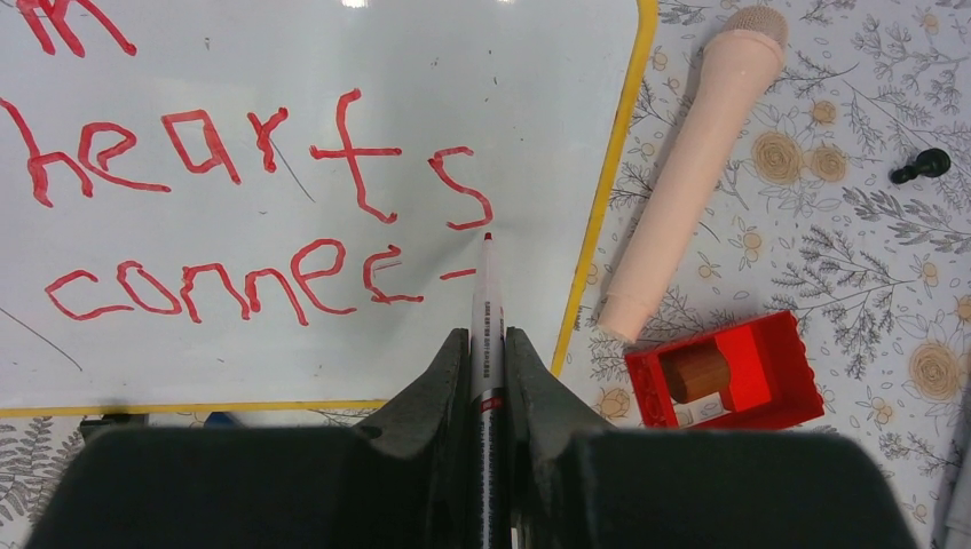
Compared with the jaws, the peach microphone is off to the right.
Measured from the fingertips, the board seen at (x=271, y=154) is 3.9 inches away.
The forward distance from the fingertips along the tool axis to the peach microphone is 8.8 inches.
